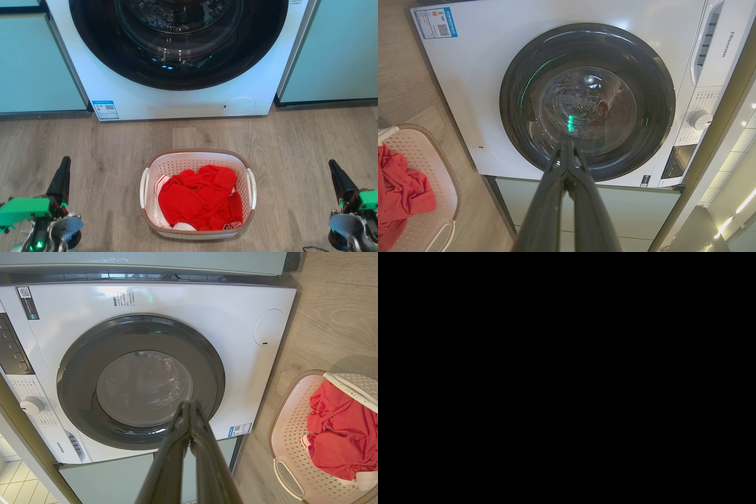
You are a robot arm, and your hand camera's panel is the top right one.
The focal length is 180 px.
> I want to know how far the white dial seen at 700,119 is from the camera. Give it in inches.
The white dial seen at 700,119 sits about 18.4 in away.
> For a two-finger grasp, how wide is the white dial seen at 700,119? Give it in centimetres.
The white dial seen at 700,119: about 5.6 cm.
